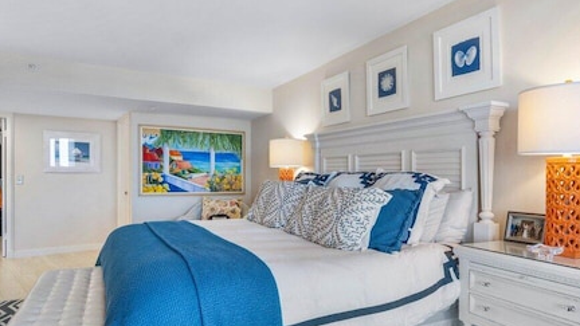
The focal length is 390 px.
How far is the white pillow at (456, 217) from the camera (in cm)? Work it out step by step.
Endpoints: (465, 190), (448, 244)
Real size ≈ 35.0 cm
Apparent size = √((465 - 448)² + (244 - 190)²) = 57 px
Depth = focal length × real size / apparent size = 390 × 35.0 / 57 = 239.5 cm
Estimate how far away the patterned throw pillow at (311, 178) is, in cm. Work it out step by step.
Endpoints: (295, 176), (329, 180)
Real size ≈ 28.5 cm
Apparent size = √((329 - 295)² + (180 - 176)²) = 34 px
Depth = focal length × real size / apparent size = 390 × 28.5 / 34 = 326.9 cm
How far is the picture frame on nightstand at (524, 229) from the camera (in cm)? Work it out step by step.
Endpoints: (505, 227), (544, 227)
Real size ≈ 21.2 cm
Apparent size = 544 - 505 = 39 px
Depth = focal length × real size / apparent size = 390 × 21.2 / 39 = 212.0 cm
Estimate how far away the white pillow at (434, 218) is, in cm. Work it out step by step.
Endpoints: (442, 192), (426, 242)
Real size ≈ 32.3 cm
Apparent size = √((442 - 426)² + (242 - 192)²) = 52 px
Depth = focal length × real size / apparent size = 390 × 32.3 / 52 = 242.2 cm
